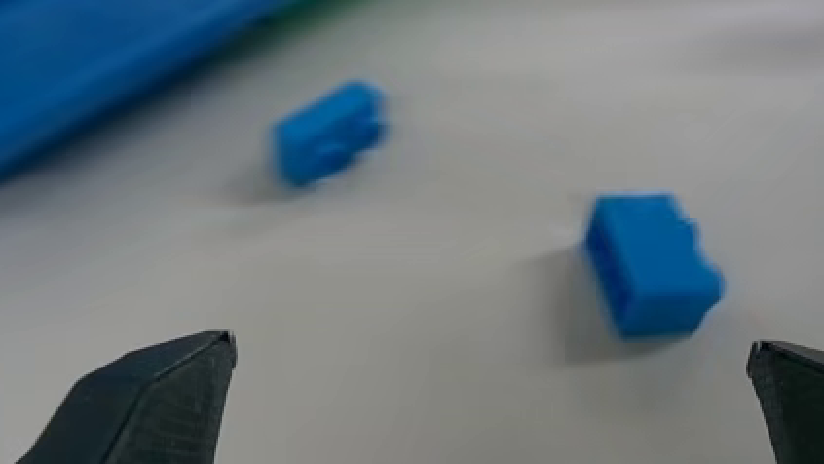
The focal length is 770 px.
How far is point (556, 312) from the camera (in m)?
0.17
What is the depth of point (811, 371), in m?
0.09
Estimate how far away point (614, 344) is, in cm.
15.9
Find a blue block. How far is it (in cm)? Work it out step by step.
Position in the image: (655, 273)
Endpoints: (599, 283), (696, 246)
Size in the image = √((696 - 599)² + (283 - 246)²) = 104 px
Real size ≈ 2.2 cm
Distance = focal length · real size / size in the image = 770 · 2.2 / 104 = 16.3 cm
